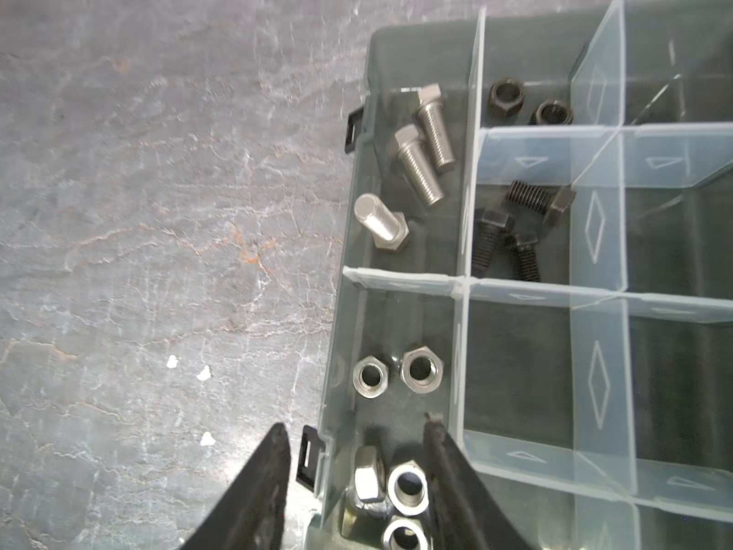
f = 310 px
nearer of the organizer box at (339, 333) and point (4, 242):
The organizer box at (339, 333)
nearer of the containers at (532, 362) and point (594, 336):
Point (594, 336)
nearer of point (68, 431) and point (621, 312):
Point (621, 312)
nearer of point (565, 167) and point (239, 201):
Point (565, 167)
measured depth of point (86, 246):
10.3 inches
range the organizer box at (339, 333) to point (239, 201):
5.6 inches
